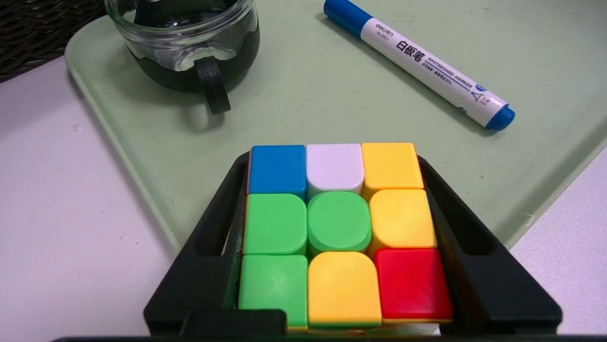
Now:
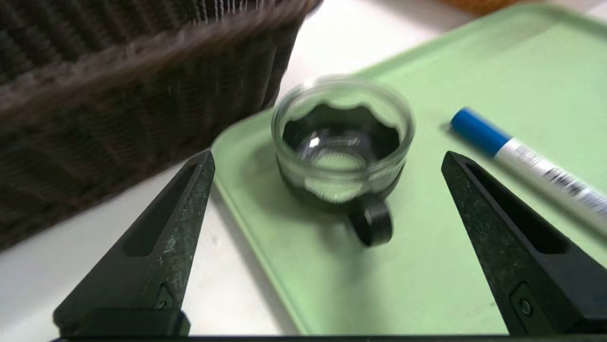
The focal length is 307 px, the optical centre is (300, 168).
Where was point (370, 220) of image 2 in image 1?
[202, 78]
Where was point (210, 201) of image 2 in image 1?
[74, 97]
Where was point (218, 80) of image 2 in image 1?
out of view
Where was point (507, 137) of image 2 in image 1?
[368, 16]
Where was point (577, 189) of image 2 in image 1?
[420, 56]
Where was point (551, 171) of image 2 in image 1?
[401, 42]
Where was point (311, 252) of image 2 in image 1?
[170, 130]
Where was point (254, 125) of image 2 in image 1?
hidden
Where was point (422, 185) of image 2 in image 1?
[288, 67]
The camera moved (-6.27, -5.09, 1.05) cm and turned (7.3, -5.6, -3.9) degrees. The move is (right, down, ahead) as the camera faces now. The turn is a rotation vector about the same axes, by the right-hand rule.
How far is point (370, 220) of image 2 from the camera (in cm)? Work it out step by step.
Match in image 1: (202, 78)
Lens distortion: small
With the camera's turn undone = (202, 78) rotated by (-7.3, 5.6, 3.9) degrees = (241, 116)
Parallax in x = 241 − 370 = -129 px
Pixels from centre = 241 − 300 = -59 px
Depth = (focal length × move right − pixels from centre × move ahead) / parallax = (307 × (-6.27) − (-59) × 1.05) / (-129) = (-1924.89 − (-61.95)) / (-129) = -1862.94 / (-129) = 14.4 cm
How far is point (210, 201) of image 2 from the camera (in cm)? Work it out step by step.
Match in image 1: (74, 97)
Lens distortion: small
With the camera's turn undone = (74, 97) rotated by (-7.3, 5.6, 3.9) degrees = (125, 127)
Parallax in x = 125 − 210 = -85 px
Pixels from centre = 125 − 300 = -175 px
Depth = (focal length × move right − pixels from centre × move ahead) / parallax = (307 × (-6.27) − (-175) × 1.05) / (-85) = (-1924.89 − (-183.75)) / (-85) = -1741.14 / (-85) = 20.5 cm
